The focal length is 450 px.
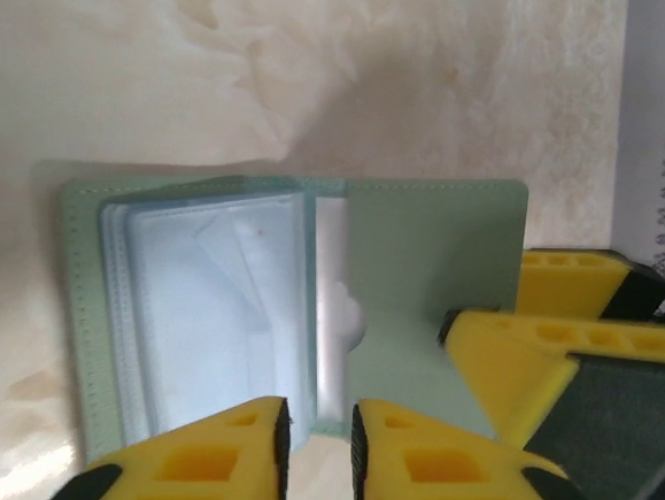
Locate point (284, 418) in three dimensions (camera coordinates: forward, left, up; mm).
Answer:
(82, 9, -31)

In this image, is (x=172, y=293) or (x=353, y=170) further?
(x=353, y=170)

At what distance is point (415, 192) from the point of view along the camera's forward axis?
0.518 feet

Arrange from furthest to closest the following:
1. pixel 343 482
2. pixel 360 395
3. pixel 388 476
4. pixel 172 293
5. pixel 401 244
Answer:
pixel 343 482
pixel 360 395
pixel 401 244
pixel 172 293
pixel 388 476

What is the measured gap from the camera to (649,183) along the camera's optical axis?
56.2cm

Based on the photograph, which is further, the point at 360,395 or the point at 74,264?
the point at 360,395

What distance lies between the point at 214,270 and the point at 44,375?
56mm

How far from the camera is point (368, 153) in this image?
0.664ft

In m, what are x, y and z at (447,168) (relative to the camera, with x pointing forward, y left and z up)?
(0.255, -0.064, 0.045)

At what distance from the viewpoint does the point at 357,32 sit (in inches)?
7.44

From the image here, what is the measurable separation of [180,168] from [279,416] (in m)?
0.088

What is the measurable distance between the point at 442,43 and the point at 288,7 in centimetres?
10.8

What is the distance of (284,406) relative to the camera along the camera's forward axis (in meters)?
0.085

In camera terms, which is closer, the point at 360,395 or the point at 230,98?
the point at 230,98

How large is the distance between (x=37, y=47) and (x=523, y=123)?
0.303 meters

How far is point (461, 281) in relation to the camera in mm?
162

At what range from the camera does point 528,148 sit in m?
0.338

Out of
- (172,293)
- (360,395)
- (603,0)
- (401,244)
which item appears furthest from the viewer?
(603,0)

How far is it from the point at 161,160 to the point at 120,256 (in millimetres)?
31

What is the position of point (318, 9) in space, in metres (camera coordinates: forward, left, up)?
(0.172, 0.005, 0.091)

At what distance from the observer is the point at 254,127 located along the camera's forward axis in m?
0.156

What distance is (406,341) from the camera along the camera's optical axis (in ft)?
0.568

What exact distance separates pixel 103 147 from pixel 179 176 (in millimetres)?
24
